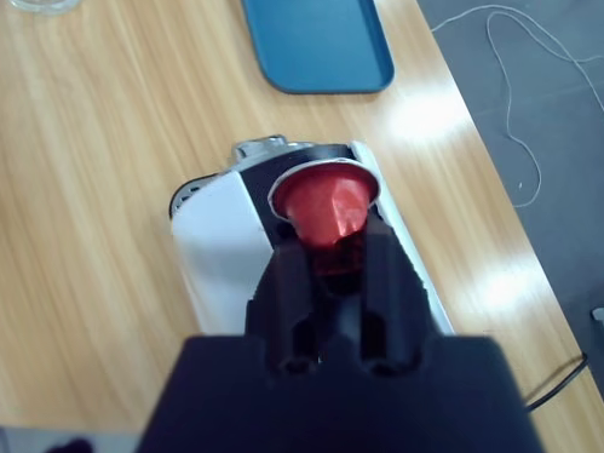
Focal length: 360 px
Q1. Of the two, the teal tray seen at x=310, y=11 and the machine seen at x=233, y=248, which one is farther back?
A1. teal tray

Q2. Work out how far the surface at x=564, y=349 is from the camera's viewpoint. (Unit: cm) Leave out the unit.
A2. 42.8

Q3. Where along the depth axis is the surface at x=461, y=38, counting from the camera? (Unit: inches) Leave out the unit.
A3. 67.2

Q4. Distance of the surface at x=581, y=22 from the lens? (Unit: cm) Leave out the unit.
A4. 210.8

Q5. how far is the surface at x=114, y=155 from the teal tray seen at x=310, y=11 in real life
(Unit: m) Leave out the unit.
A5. 0.293

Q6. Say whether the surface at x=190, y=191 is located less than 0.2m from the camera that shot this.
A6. no

